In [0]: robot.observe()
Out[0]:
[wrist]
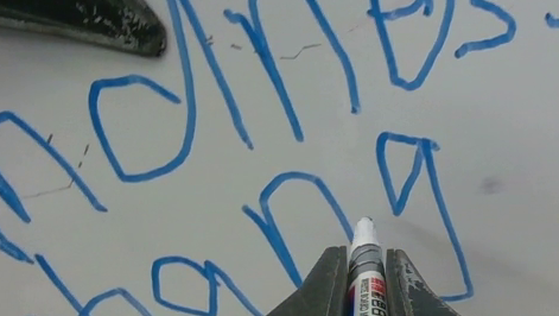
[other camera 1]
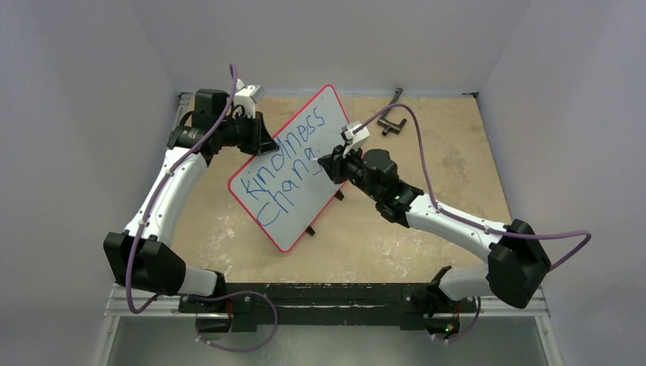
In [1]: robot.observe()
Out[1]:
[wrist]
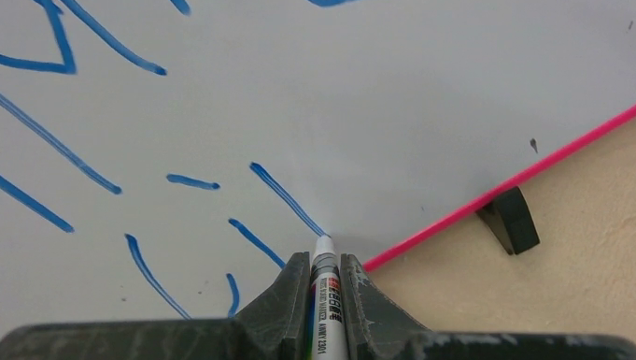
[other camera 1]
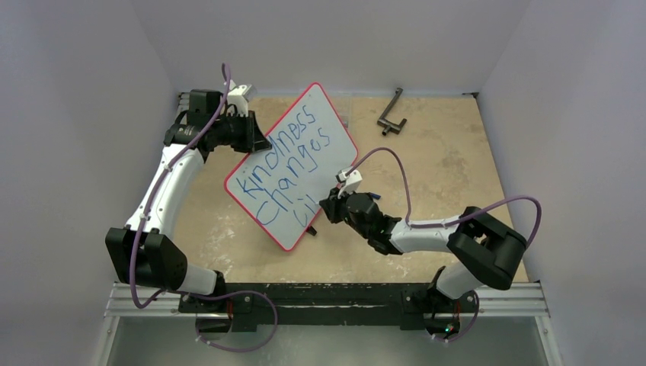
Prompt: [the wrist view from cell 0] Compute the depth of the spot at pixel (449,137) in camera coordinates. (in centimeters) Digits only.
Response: 19.7

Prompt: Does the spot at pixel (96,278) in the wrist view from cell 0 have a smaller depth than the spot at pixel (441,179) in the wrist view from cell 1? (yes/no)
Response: No.

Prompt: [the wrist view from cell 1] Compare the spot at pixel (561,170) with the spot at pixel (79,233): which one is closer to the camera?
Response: spot at pixel (79,233)

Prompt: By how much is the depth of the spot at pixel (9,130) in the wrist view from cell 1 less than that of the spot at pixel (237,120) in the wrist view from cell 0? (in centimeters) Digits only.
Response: 4.9

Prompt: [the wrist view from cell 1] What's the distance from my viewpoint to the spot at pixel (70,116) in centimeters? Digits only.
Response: 15.5

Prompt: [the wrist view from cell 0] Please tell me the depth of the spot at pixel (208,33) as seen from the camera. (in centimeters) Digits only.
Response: 19.2

